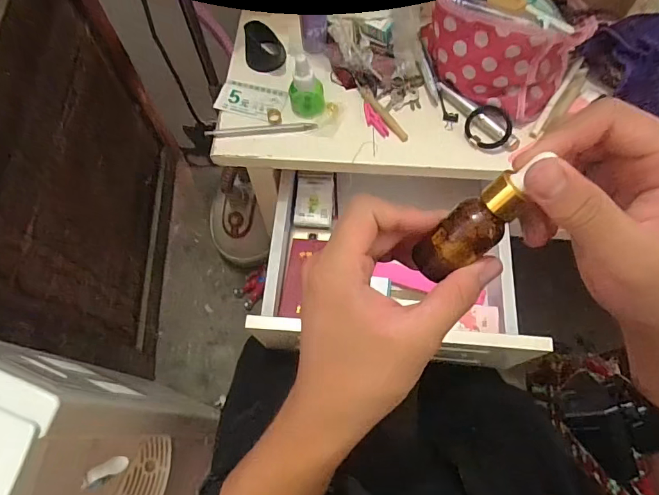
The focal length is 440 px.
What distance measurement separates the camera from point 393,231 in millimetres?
231

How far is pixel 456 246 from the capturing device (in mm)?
227

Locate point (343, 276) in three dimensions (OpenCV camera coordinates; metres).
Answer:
(0.007, 0.014, 0.214)

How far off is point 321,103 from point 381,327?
416 mm

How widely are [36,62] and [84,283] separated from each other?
1.387 feet

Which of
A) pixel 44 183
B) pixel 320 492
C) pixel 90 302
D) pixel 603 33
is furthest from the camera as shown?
pixel 90 302

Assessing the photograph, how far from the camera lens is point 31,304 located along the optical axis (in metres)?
0.751

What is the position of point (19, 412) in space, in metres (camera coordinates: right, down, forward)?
(-0.279, 0.149, 0.395)

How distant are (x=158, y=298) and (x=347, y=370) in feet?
3.804

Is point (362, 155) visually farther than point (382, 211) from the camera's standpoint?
Yes

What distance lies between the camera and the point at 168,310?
1.243m

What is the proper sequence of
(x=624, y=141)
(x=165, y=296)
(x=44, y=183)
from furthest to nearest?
(x=165, y=296), (x=44, y=183), (x=624, y=141)

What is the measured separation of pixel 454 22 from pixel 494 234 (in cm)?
37.8

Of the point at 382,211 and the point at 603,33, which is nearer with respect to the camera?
the point at 382,211

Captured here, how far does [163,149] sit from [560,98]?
1.055 meters

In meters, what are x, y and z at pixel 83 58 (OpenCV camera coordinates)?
(-0.507, -0.388, 0.902)

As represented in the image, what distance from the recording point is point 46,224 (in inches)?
31.51

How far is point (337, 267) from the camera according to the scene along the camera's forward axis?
0.213 meters

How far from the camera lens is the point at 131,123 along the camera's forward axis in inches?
43.48

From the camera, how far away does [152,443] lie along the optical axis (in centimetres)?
69.0

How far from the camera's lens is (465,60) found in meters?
0.520

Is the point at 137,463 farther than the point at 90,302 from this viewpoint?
No

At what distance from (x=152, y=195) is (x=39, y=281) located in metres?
0.510
